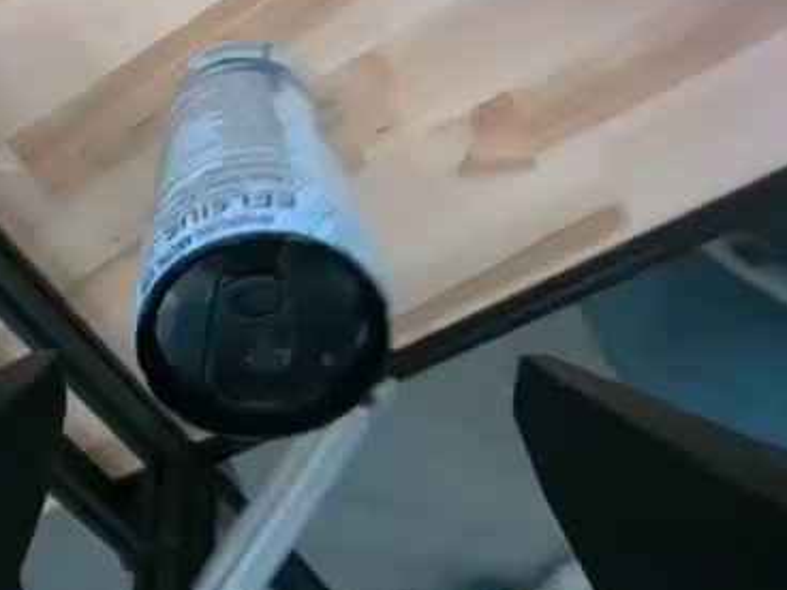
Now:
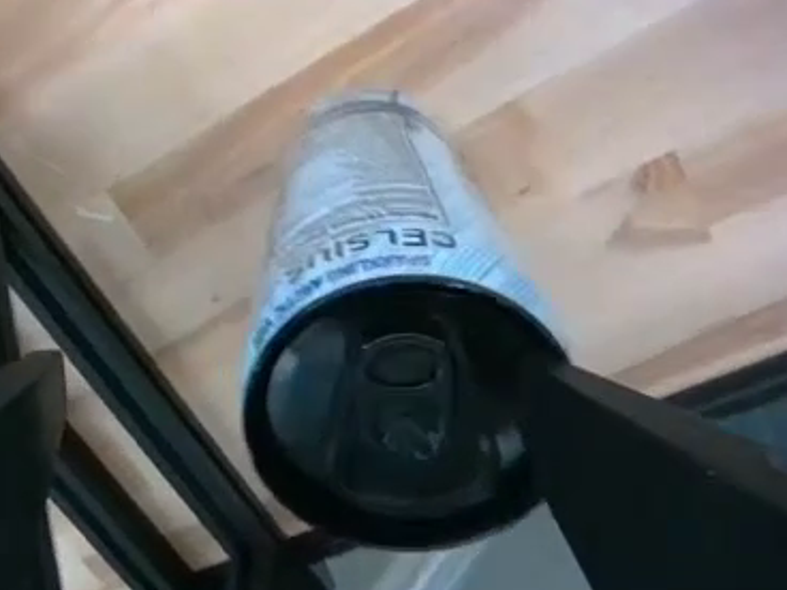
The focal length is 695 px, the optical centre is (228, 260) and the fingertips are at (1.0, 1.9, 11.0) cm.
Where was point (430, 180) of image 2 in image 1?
[284, 142]
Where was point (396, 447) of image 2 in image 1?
[257, 363]
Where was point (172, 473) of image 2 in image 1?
[88, 397]
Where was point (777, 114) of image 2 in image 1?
[589, 56]
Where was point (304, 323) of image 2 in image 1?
[179, 272]
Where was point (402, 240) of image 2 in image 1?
[252, 203]
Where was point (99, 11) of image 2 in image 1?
out of view
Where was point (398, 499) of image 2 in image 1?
[263, 402]
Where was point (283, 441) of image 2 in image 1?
[172, 366]
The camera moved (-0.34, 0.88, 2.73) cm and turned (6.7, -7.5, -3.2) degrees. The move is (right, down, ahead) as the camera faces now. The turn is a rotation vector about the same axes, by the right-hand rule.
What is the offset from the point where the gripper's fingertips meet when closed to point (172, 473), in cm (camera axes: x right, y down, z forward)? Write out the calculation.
Same point in image 1: (88, 397)
Lens distortion: small
Without the rotation = (88, 397) rotated by (-6.7, 7.5, 3.2) degrees = (168, 475)
Parallax in x = 168 - 172 = -4 px, too small to triangulate
Depth by eye ≈ 29.8 cm
Right of the camera = (x - centre x) * depth / focal length = (172 - 228) * 29.8 / 695 = -2.4 cm
Down from the camera = (y - centre y) * depth / focal length = (473 - 260) * 29.8 / 695 = 9.1 cm
Offset = (right, down, depth) - fingertips = (-2.4, 9.1, 29.8) - (1.0, 1.9, 11.0) = (-3.4, 7.2, 18.8) cm
Would closing now pinch that exact spot? no
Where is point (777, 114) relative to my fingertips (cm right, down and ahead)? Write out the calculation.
Same point in image 1: (589, 56)
Lens distortion: small
Without the rotation = (589, 56) rotated by (-6.7, 7.5, 3.2) degrees = (711, 153)
Parallax in x = 711 - 777 = -66 px
Pixels from centre = 711 - 228 = 483 px
Depth = (focal length * move right - pixels from centre * move ahead) / parallax = (695 * (-0.34) - 483 * 2.73) / (-66) = (-236.3 - 1318.59) / (-66) = -1554.89 / (-66) = 23.6 cm
Right of the camera ≈ 18.9 cm
Down from the camera ≈ -5.0 cm
Offset = (right, down, depth) - fingertips = (18.9, -5.0, 23.6) - (1.0, 1.9, 11.0) = (17.9, -6.9, 12.6) cm
Would closing now pinch that exact spot? no
